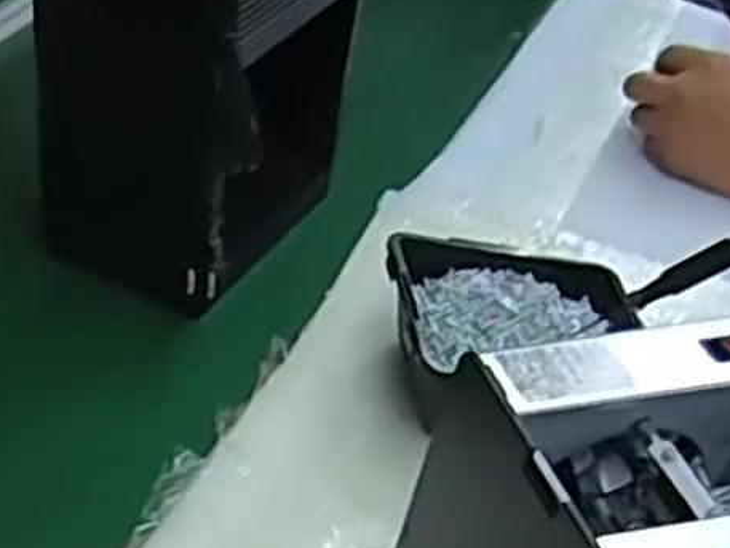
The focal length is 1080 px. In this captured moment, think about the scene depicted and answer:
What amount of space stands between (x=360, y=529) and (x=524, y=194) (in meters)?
0.359

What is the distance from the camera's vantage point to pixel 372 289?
0.704 meters

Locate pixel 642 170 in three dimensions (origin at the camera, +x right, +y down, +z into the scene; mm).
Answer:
(189, -70, 880)

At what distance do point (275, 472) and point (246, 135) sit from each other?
0.177 metres

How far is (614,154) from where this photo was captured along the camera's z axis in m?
0.897

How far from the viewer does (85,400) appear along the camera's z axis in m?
0.812

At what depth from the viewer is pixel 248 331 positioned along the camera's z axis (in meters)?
0.802

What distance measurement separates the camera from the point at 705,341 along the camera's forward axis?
48.6 centimetres

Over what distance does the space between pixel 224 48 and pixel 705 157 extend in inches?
17.46

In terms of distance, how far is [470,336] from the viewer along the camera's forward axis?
24.33 inches

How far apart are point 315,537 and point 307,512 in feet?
0.055

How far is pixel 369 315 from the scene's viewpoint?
68.5 centimetres

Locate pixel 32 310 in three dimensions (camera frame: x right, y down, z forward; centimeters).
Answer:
(-26.1, 2.6, 83.1)

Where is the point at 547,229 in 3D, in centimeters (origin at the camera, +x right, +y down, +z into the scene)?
(11.7, -2.7, 81.6)

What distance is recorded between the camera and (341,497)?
0.575m

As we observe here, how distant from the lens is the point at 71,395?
0.812 m
